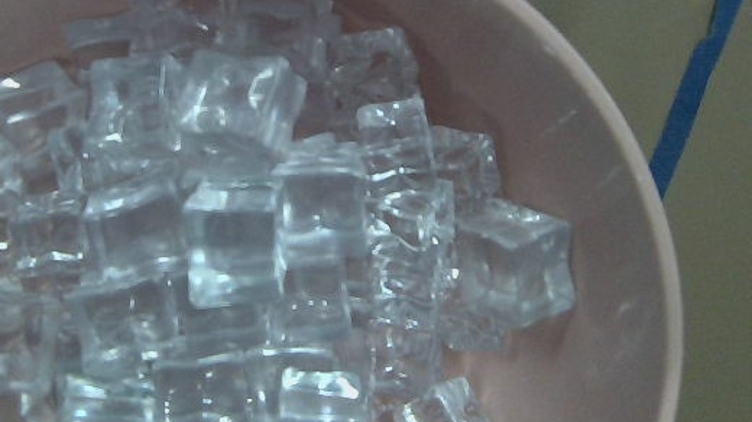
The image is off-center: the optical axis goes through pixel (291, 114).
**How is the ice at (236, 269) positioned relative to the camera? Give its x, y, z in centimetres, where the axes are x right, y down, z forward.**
(-1.3, 3.6, 15.8)

